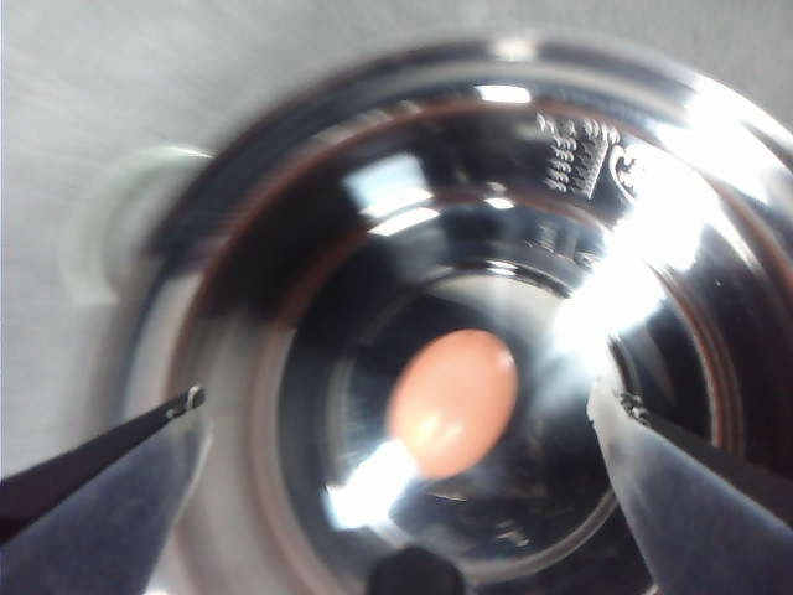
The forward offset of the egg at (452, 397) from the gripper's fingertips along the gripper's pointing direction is 2.4 in.
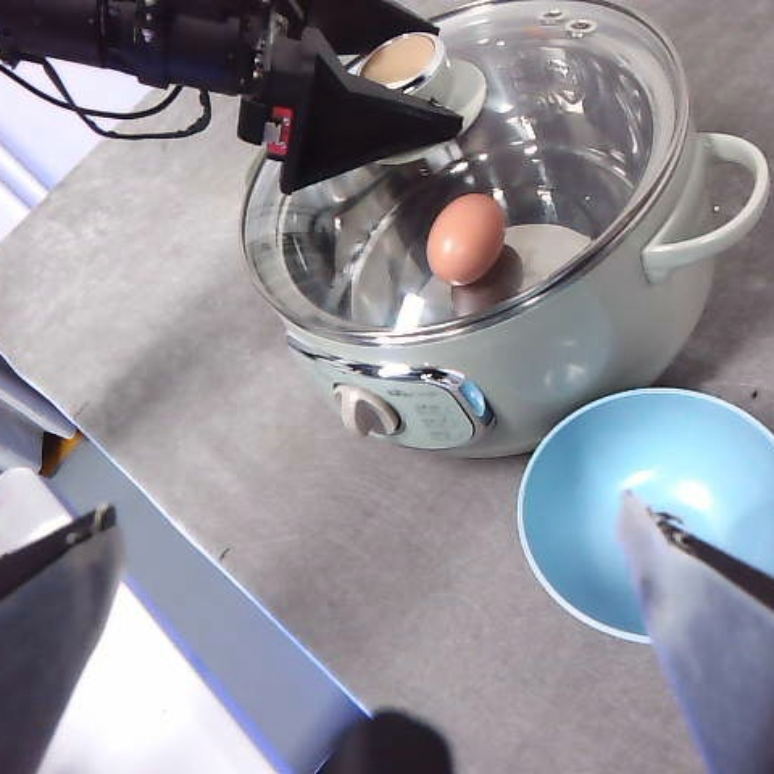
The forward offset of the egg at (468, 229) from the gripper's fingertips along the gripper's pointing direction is 11.9 in.
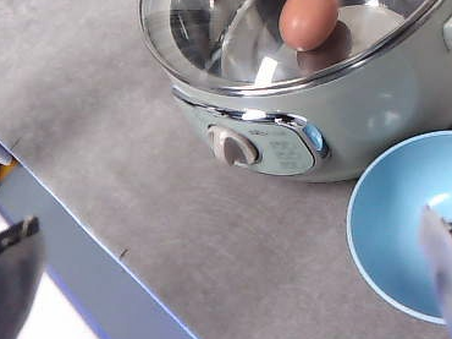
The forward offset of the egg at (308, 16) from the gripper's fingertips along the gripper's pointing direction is 11.8 in.
